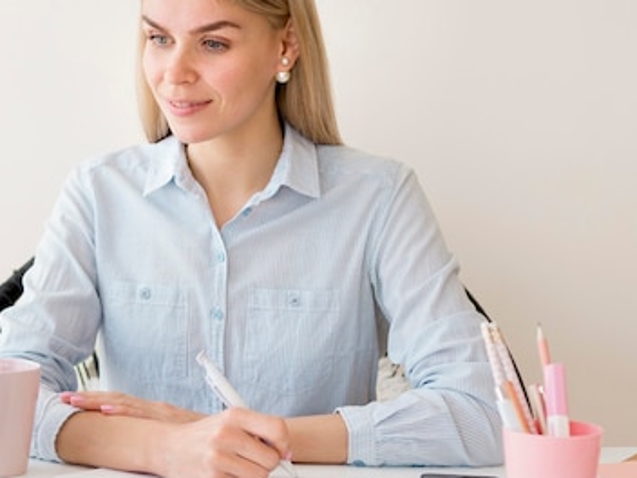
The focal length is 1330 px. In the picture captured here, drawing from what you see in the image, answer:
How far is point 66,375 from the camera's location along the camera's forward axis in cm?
169

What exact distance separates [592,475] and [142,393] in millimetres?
923

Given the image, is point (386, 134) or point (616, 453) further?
point (386, 134)

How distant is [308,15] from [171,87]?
250 mm

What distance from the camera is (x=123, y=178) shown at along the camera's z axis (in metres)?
1.84

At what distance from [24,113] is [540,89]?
86cm

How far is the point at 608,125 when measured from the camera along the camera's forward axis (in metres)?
2.10

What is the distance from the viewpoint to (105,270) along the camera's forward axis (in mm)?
1792

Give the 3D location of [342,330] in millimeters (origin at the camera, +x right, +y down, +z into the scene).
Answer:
(33, 123, 1789)

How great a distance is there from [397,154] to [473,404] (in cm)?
70

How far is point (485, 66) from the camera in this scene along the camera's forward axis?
2.10m

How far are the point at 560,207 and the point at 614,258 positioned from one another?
116 millimetres

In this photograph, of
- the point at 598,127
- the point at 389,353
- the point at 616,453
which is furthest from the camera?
the point at 598,127

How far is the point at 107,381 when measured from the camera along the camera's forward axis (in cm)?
185

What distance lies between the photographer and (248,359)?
5.79 feet

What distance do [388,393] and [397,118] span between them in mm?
445

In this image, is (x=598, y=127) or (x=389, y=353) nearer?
(x=389, y=353)

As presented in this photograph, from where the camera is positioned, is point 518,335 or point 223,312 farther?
point 518,335

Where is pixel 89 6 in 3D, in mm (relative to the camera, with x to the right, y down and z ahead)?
(-381, -388, 2190)

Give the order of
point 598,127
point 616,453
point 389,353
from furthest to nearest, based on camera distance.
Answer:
point 598,127, point 389,353, point 616,453

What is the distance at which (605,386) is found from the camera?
2163mm

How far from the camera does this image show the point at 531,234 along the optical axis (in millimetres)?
2124

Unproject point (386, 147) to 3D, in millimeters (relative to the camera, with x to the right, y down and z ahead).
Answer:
(108, -146, 2129)
